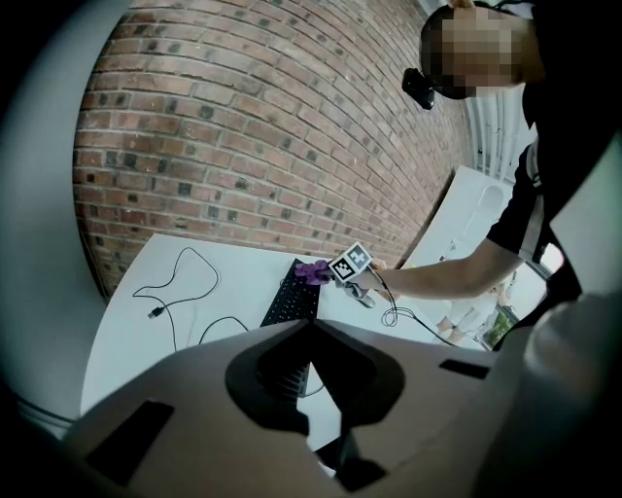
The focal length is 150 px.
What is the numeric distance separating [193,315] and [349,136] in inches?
29.52

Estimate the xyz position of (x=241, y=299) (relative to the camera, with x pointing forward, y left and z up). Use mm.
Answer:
(345, 177, -132)

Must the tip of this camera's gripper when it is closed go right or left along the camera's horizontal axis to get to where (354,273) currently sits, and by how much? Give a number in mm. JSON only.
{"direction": "right", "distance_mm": 102}

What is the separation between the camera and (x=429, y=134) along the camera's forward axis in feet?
2.11

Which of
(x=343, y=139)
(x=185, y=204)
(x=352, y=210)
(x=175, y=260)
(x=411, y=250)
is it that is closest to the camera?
(x=175, y=260)

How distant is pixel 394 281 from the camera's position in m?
0.34

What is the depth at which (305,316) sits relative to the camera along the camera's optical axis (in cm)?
35.7

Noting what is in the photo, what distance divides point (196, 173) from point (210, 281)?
324 millimetres

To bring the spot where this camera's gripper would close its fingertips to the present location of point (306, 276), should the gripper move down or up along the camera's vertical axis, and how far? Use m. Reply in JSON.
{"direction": "down", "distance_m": 0.048}

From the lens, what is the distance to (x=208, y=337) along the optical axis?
227 mm

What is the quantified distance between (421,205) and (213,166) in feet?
4.54

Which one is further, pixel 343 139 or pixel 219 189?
pixel 343 139

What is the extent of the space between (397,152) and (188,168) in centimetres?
92.0

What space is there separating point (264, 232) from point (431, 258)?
1.44m

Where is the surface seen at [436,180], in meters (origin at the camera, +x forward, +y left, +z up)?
(0.944, -1.064, 0.567)

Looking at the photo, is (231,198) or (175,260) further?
(231,198)

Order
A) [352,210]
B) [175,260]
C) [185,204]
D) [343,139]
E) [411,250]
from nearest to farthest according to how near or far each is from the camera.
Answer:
[175,260], [185,204], [343,139], [352,210], [411,250]

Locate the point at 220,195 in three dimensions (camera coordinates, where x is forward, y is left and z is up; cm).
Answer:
(42.1, 29.5, 16.9)

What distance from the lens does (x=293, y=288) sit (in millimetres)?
424

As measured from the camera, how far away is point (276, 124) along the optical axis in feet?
1.22

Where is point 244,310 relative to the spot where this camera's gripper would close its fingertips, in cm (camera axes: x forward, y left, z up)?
(21.1, 16.7, -10.0)

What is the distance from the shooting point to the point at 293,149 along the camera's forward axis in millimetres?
440

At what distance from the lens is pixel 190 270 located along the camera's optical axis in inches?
13.18

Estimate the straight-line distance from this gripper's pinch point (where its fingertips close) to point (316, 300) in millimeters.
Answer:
343

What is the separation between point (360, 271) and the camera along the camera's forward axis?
351mm

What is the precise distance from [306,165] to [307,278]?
0.41 meters

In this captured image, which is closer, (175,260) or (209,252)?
(175,260)
